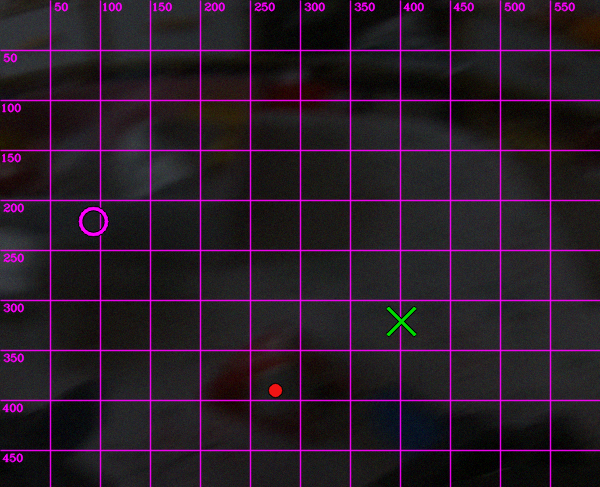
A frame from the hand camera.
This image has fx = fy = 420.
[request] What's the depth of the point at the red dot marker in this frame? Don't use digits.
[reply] Five inches
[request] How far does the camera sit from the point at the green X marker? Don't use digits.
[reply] Eight inches
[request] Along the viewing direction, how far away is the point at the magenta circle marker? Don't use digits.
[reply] Eight inches
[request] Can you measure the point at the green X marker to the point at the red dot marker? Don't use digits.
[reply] Four inches
